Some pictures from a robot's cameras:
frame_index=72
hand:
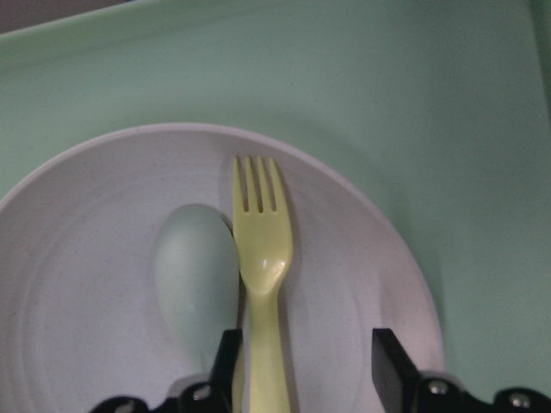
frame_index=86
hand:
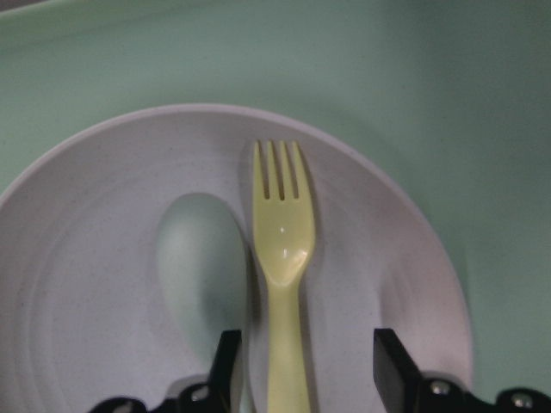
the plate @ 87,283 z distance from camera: 16.8 cm
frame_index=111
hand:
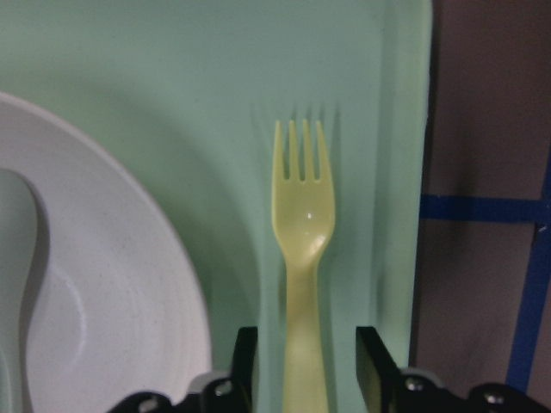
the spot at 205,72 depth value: 16.1 cm
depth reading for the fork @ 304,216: 16.5 cm
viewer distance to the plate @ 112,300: 17.7 cm
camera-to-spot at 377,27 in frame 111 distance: 15.3 cm
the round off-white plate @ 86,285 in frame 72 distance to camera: 17.5 cm
